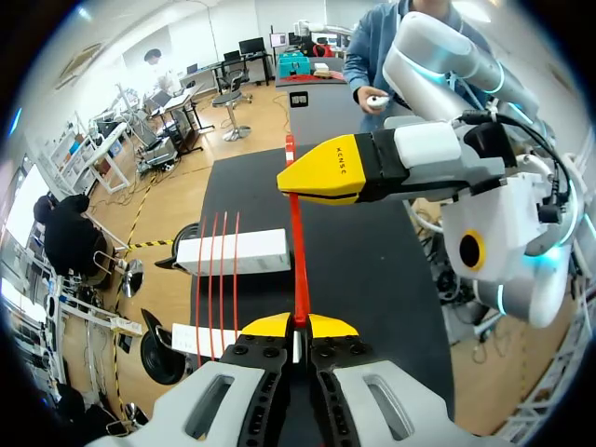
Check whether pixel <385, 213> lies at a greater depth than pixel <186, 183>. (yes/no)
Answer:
No
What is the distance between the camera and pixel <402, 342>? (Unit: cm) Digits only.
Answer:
39
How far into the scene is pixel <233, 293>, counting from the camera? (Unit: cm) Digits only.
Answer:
47
